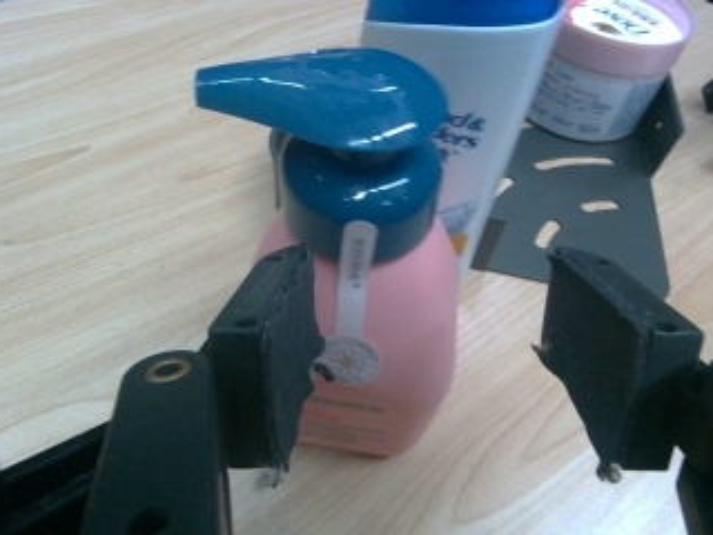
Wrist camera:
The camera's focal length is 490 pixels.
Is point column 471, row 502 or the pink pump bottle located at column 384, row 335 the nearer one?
The pink pump bottle located at column 384, row 335.
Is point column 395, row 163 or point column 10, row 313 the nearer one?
Point column 395, row 163.
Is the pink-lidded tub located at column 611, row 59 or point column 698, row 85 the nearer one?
The pink-lidded tub located at column 611, row 59.
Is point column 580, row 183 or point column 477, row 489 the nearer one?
Point column 477, row 489.
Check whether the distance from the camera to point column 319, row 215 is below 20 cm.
Yes.
